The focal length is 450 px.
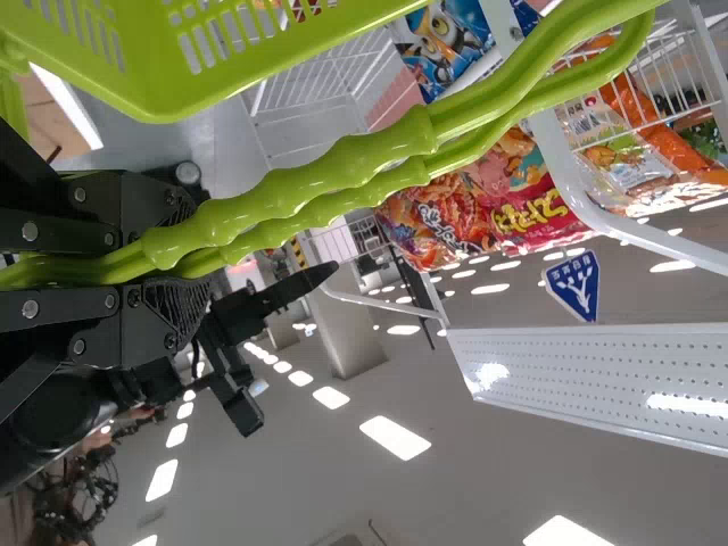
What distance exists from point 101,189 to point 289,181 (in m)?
0.068

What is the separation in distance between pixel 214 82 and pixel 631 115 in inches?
17.49

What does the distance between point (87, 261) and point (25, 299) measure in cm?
3.2

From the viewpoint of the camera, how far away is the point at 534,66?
123 mm

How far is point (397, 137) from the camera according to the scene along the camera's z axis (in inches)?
5.02

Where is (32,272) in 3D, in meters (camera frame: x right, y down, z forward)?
(-0.101, 0.001, 0.136)

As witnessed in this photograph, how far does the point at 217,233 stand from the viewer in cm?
13.3

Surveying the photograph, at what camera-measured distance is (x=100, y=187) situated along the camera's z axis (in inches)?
5.76

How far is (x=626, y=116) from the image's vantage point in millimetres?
491

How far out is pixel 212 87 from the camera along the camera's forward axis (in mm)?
287

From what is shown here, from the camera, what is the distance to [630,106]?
1.595 feet

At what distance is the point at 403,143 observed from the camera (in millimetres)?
128

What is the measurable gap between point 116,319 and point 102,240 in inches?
1.02

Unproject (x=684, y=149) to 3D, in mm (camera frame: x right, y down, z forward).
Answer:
(363, -135, 500)

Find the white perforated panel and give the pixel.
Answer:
(590,367)
